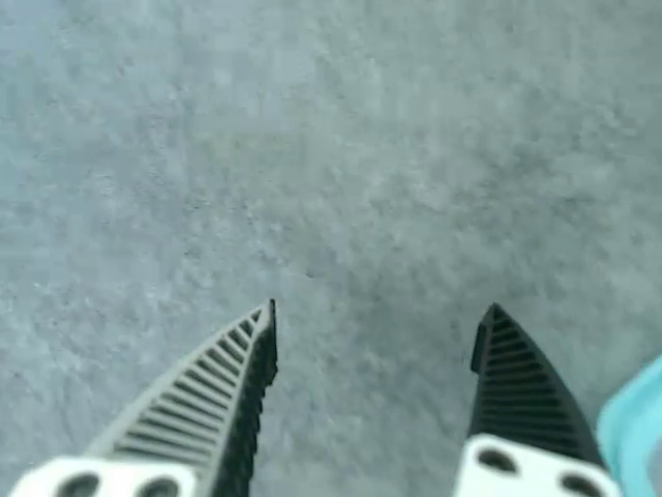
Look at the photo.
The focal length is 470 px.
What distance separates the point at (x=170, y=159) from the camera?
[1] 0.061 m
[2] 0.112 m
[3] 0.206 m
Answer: 3
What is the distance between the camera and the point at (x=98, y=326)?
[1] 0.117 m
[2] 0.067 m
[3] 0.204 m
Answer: 3
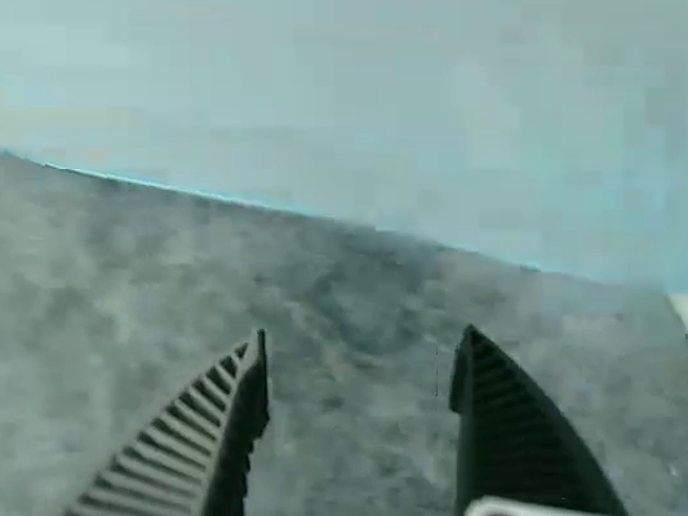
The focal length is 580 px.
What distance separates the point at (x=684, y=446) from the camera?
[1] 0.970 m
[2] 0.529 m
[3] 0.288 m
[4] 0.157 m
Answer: 4
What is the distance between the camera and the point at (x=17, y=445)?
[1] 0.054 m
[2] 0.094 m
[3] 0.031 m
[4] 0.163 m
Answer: 4
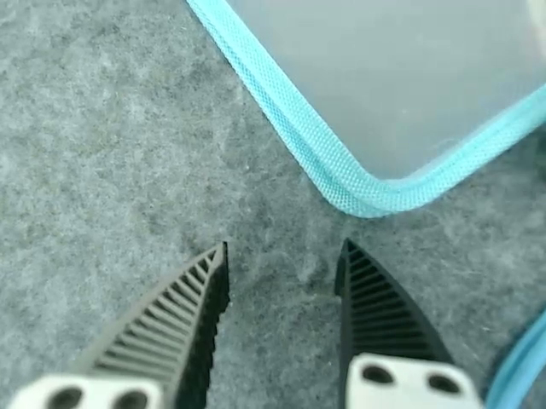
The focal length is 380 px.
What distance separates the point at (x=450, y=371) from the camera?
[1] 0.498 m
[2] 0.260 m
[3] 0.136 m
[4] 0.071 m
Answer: 4
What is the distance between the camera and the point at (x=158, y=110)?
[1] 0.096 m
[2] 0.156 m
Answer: 2
